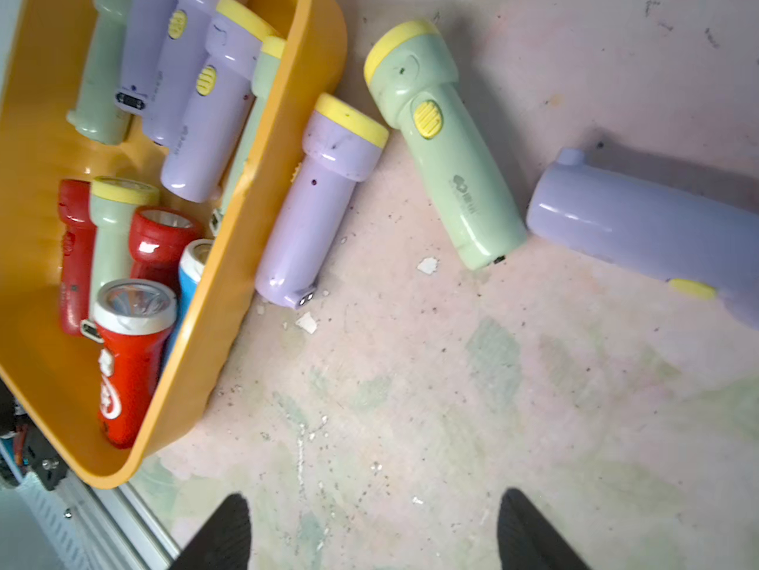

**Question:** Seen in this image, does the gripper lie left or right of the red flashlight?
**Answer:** right

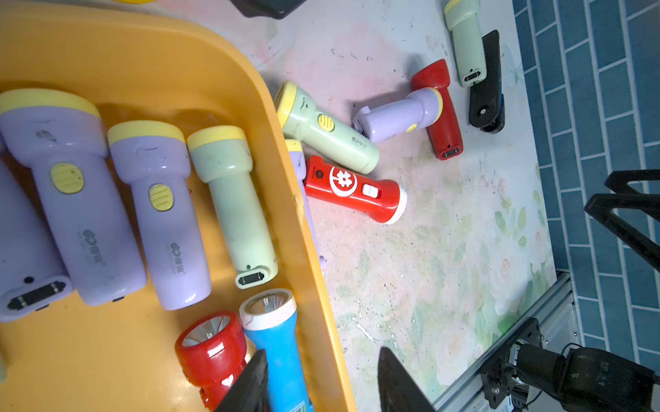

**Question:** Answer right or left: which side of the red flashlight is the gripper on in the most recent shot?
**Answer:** right

